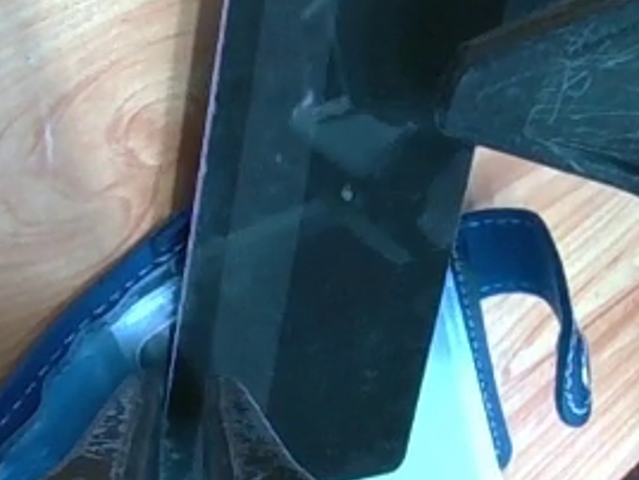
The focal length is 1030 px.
the dark glossy plastic credit card seen at (x=327, y=244) depth (from camera): 15.5cm
the spot at pixel (x=227, y=318) depth estimate: 14.7cm
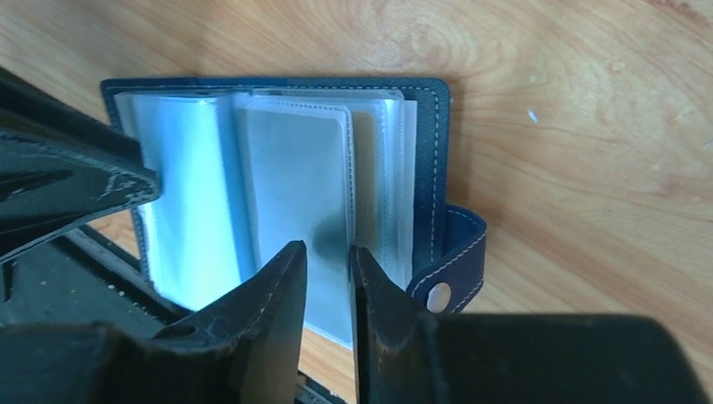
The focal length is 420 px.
the spot at pixel (x=495, y=56) depth (from camera): 12.7cm
the spot at pixel (x=301, y=115) depth estimate: 14.7cm
